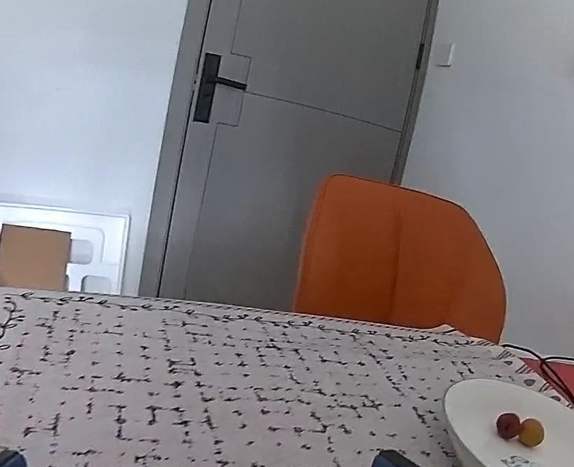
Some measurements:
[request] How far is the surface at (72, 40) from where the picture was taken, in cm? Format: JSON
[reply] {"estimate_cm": 151.4}
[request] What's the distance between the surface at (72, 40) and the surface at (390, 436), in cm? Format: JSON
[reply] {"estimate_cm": 156.8}
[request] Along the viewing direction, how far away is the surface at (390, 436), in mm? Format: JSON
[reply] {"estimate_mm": 399}
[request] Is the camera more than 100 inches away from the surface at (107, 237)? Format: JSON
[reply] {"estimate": false}
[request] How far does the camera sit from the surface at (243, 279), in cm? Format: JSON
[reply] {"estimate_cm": 187.1}
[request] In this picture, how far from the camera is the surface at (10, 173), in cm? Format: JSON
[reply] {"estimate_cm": 154.8}
